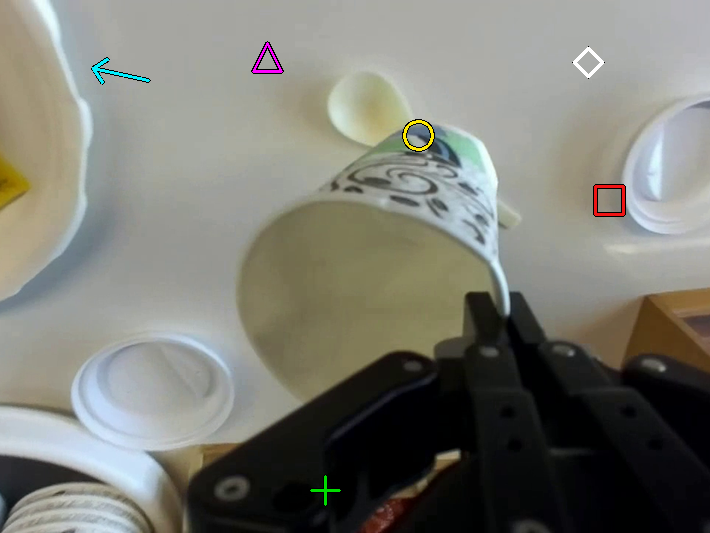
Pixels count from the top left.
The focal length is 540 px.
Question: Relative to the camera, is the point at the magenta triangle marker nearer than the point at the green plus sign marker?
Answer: no

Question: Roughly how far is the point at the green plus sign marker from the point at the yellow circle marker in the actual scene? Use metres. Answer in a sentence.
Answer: The 3D distance between the point at the green plus sign marker and the point at the yellow circle marker comes to 0.163 metres.

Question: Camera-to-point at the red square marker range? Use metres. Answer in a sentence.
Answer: The point at the red square marker has a depth from the camera of 0.341 metres.

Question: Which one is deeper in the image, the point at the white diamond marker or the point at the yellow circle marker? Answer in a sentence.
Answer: Of the point at the yellow circle marker and the point at the white diamond marker, the more remote from the camera is the point at the white diamond marker.

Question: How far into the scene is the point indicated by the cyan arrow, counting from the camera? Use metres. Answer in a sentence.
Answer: The point indicated by the cyan arrow sits 0.260 metres from the camera.

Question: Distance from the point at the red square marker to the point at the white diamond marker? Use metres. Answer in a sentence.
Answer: The real-world distance between the point at the white diamond marker and the point at the red square marker is approximately 0.093 metres.

